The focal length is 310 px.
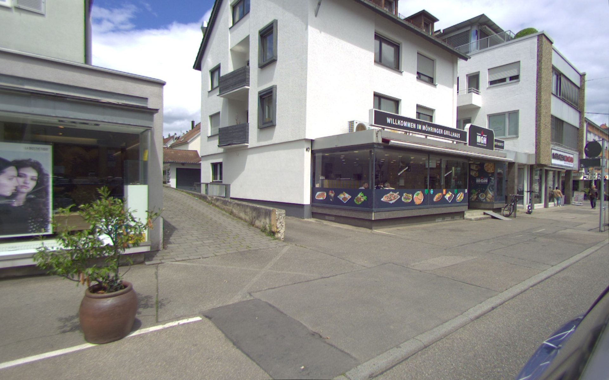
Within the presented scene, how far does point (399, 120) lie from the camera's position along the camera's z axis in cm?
1058

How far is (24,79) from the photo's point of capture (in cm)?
476

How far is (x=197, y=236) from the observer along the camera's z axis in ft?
22.6

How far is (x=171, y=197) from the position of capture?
1104 centimetres

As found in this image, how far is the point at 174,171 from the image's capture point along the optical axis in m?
26.2

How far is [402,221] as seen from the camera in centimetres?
1099

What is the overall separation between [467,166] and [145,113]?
16038 millimetres

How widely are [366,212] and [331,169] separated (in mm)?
8387

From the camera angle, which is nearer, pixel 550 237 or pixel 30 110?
pixel 30 110

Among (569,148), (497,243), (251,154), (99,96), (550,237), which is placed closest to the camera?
(99,96)

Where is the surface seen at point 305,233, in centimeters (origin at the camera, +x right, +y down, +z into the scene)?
(14, 128, 893)

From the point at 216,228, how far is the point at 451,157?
9944 millimetres

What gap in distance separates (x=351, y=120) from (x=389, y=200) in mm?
3838

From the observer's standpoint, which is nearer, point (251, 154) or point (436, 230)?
point (436, 230)

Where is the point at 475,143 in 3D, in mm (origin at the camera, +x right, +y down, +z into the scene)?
(7925, -1875, 14228)

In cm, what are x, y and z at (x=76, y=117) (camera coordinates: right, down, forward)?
(-325, -97, 456)

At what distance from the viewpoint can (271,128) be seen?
1371 centimetres

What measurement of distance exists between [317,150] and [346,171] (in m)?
11.1

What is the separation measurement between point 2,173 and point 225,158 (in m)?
13.3

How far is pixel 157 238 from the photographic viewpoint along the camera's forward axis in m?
5.91

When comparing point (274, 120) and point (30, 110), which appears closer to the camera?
point (30, 110)

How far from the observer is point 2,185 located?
14.3 feet

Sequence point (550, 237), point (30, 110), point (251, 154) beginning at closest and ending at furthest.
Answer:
point (30, 110) → point (550, 237) → point (251, 154)
